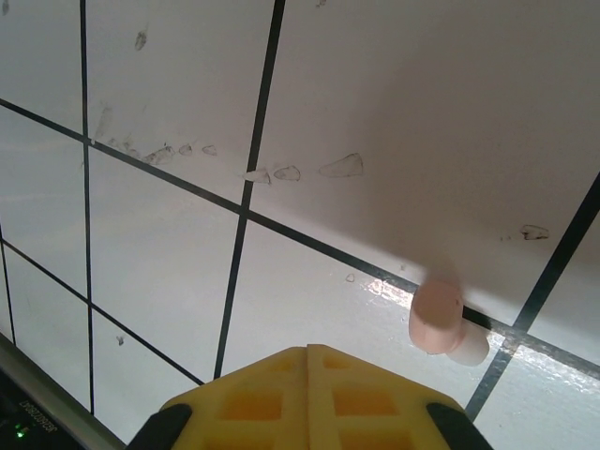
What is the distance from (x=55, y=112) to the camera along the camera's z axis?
0.188m

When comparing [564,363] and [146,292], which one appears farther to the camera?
[146,292]

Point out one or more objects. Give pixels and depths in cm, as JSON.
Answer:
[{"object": "loose pink earbud", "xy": [436, 314], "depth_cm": 10.5}]

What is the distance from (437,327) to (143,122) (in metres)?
0.140

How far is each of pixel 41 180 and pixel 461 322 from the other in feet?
0.755

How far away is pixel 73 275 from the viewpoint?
22.4 cm

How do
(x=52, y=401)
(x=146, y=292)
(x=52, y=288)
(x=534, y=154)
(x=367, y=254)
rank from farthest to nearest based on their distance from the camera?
1. (x=52, y=401)
2. (x=52, y=288)
3. (x=146, y=292)
4. (x=367, y=254)
5. (x=534, y=154)

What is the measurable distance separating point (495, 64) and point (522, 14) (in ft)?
0.037

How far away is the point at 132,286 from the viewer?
0.642 ft

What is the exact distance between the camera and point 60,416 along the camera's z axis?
27.2 cm

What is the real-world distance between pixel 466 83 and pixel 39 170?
8.86 inches

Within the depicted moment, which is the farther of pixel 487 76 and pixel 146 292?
pixel 146 292

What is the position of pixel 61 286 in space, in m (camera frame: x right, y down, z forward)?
(-0.153, 0.037, 0.235)

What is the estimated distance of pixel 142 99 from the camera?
6.12 inches

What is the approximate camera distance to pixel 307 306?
5.56 inches

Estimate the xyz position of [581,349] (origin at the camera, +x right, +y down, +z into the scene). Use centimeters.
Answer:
(7.6, 3.2, 9.9)

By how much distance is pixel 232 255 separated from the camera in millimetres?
153

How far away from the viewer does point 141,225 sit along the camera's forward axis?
17.8 centimetres
